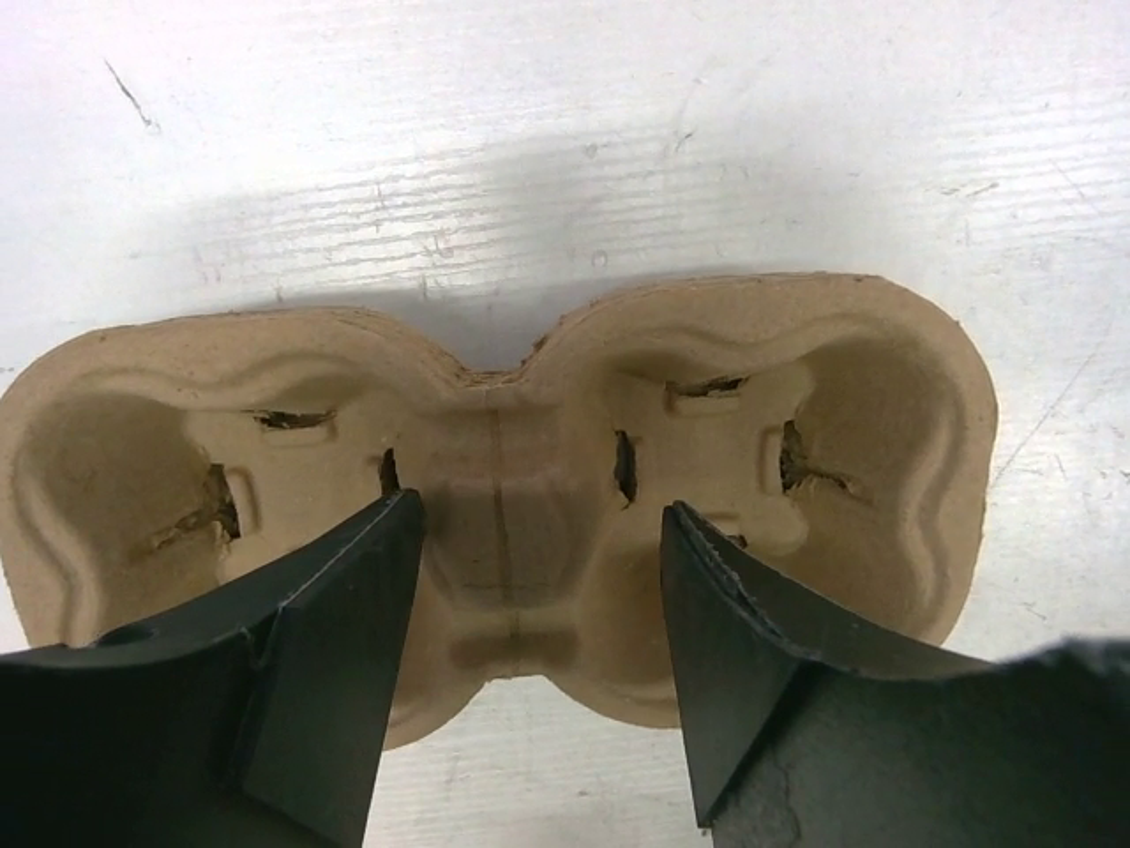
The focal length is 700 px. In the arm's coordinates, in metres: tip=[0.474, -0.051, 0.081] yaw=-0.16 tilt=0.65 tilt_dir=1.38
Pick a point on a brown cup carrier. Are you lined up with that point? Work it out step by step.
Brown cup carrier: pixel (814, 407)
Where the gripper would land if it went straight down: (538, 511)
Gap right in the picture ≈ 0.065 m
Gap up in the picture ≈ 0.020 m
Picture right, in the arm's axes = (cos(yaw), sin(yaw)) = (cos(-0.16), sin(-0.16)) = (0.987, -0.159)
Picture up, in the arm's axes = (-sin(yaw), cos(yaw)) = (0.159, 0.987)
Move = gap right · picture right + gap up · picture up = 0.065 · (0.987, -0.159) + 0.020 · (0.159, 0.987) = (0.067, 0.009) m
Goal = tip + move = (0.474, -0.051) + (0.067, 0.009) = (0.541, -0.042) m
Length of the move = √(0.067² + 0.009²) = 0.068 m
Lined up (within 0.02 m)? 0.068 ≥ 0.02, so no
